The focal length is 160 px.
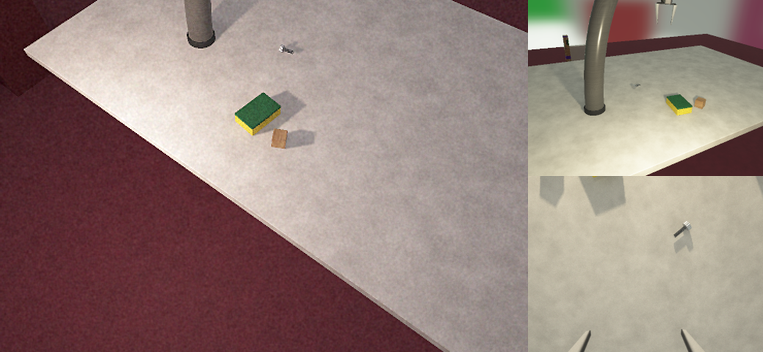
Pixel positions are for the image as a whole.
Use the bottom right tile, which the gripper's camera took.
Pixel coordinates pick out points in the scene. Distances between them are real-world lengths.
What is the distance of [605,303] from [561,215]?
25.6 cm

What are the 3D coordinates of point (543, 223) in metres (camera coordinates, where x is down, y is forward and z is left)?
(-0.100, 0.386, 0.251)

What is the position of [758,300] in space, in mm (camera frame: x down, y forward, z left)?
(109, 491, -339)

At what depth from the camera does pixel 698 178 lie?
40.0 centimetres

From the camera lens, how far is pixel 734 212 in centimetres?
42.6

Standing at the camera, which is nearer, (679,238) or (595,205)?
(595,205)

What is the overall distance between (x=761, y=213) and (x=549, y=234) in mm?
547

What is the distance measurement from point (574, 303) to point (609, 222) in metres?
0.245

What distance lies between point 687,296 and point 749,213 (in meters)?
0.272

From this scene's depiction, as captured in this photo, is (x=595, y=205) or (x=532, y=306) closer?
(x=595, y=205)

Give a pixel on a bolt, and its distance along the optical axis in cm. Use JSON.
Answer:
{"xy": [683, 228], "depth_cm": 40.6}

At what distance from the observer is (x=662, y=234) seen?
42.0cm

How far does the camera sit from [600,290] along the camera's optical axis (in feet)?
1.434

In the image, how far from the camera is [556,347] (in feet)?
1.520

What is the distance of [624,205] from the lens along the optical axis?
39.6 cm

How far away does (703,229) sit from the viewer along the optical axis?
1.403 ft

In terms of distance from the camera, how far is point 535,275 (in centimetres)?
41.1
